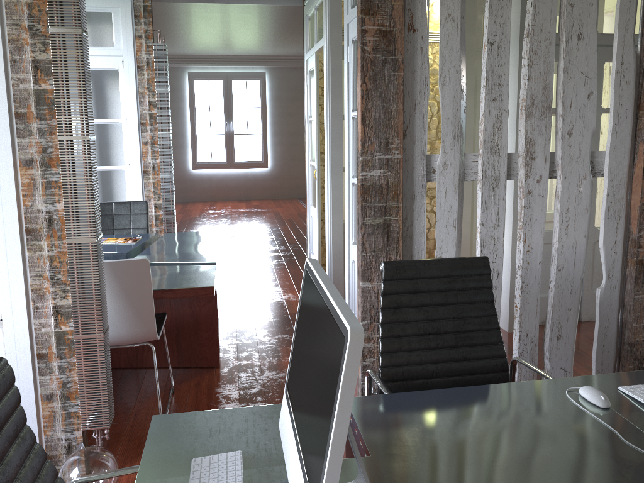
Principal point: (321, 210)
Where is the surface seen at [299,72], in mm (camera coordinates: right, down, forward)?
(-472, -2925, 11774)

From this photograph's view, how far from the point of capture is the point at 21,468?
118 centimetres

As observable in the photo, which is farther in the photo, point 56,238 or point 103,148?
point 103,148

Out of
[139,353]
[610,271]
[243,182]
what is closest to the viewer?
[610,271]

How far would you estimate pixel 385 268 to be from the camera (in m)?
2.03

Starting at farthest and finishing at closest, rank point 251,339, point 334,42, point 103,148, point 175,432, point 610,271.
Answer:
point 103,148 → point 334,42 → point 251,339 → point 610,271 → point 175,432

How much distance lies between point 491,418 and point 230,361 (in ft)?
8.05

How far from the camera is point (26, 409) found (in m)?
2.28

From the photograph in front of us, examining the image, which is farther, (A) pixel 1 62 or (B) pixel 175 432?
(A) pixel 1 62

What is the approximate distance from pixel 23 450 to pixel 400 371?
1.22 meters

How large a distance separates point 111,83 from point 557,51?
13.1ft

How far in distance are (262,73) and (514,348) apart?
987cm

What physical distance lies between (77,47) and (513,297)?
330cm

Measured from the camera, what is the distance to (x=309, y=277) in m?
1.21

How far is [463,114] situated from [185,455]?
66.8 inches

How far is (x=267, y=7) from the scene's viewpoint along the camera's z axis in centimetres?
693

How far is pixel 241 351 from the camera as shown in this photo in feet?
12.6

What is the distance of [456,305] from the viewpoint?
81.8 inches

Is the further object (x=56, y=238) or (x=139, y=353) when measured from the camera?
(x=139, y=353)

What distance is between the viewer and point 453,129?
2346 millimetres

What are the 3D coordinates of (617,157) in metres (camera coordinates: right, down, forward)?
(1.32, -0.24, 2.49)

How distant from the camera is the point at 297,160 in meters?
12.0

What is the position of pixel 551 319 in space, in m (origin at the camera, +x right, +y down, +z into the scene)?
(1.05, 0.50, 2.55)
